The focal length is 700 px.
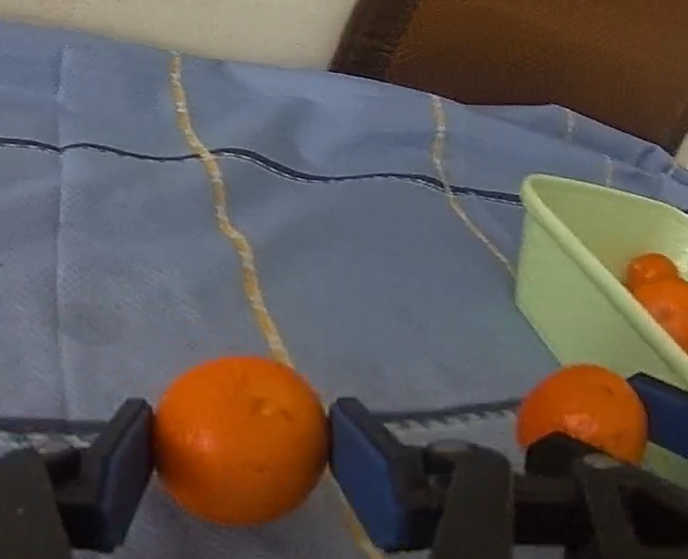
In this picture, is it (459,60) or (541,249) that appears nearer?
(541,249)

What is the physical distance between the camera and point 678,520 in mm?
83

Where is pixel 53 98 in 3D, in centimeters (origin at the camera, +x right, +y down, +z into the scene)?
(-14.0, -8.9, 31.3)

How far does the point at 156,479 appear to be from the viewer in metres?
0.168

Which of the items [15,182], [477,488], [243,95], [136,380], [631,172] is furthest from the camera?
[631,172]

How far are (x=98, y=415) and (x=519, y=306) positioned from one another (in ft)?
0.684

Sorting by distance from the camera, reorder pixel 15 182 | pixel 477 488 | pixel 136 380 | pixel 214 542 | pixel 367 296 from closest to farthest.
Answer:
1. pixel 477 488
2. pixel 214 542
3. pixel 136 380
4. pixel 15 182
5. pixel 367 296

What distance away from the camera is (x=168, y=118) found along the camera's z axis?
0.337 m

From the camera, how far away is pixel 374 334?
10.18 inches

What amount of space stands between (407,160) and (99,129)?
173mm

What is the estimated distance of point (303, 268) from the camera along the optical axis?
10.78 inches

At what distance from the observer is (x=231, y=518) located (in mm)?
138

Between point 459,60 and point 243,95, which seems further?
point 459,60

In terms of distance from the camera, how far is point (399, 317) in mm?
275

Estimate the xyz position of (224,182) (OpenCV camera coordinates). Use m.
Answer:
(-0.052, -0.043, 0.303)

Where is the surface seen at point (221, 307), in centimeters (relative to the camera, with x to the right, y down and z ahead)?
(-4.1, 0.9, 23.4)

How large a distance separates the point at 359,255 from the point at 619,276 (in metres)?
0.172

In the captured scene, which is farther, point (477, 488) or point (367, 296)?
point (367, 296)

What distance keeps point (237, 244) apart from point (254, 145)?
0.296 ft

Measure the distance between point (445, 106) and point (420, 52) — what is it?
0.043 metres

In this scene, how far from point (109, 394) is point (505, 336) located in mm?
173

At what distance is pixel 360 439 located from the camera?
0.422 feet

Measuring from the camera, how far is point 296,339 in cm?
23.9
